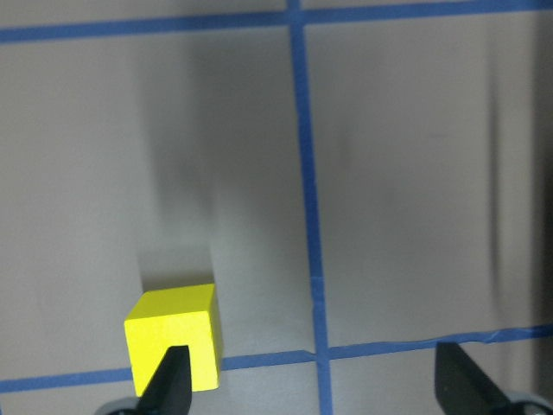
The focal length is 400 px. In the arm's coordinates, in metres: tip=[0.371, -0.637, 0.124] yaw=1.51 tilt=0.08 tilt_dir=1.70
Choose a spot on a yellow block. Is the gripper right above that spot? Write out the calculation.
Yellow block: at (174, 316)
Spot straight below the gripper: (283, 271)
Offset right in the image ≈ -0.069 m
Offset up in the image ≈ -0.012 m
Image right, in the arm's axes = (cos(yaw), sin(yaw)) = (cos(1.51), sin(1.51)) = (0.061, 0.998)
Image up, in the arm's axes = (-sin(yaw), cos(yaw)) = (-0.998, 0.061)
Move = offset right · image right + offset up · image up = -0.069 · (0.061, 0.998) + (-0.012) · (-0.998, 0.061) = (0.008, -0.070) m
Goal = tip + move = (0.371, -0.637) + (0.008, -0.070) = (0.379, -0.707) m
Distance to move = √(0.008² + (-0.070)²) = 0.070 m
Lined up (within 0.02 m)? 0.070 ≥ 0.02, so no
